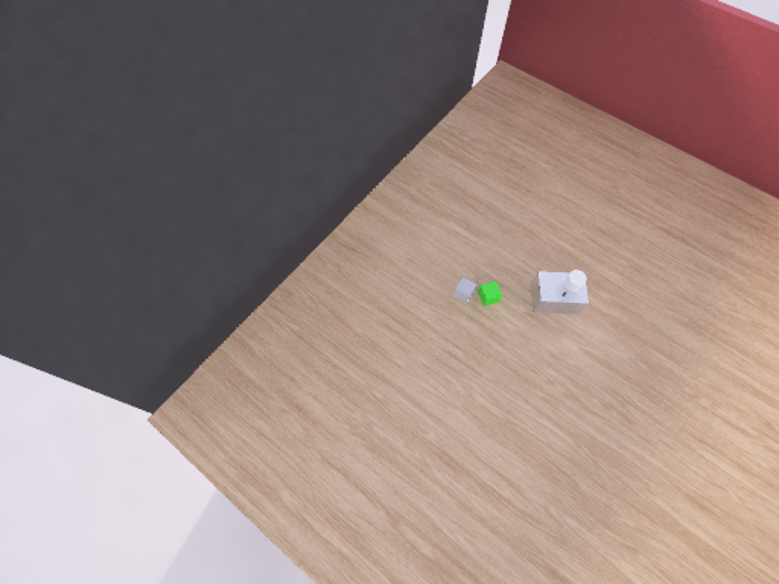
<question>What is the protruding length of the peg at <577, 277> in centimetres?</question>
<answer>3</answer>
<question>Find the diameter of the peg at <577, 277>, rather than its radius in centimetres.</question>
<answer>3</answer>
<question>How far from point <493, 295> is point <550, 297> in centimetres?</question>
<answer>10</answer>
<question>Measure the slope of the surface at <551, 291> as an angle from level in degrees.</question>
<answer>0</answer>
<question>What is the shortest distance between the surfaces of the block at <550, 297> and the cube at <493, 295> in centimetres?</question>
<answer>6</answer>
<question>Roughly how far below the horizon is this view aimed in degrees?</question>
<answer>65</answer>
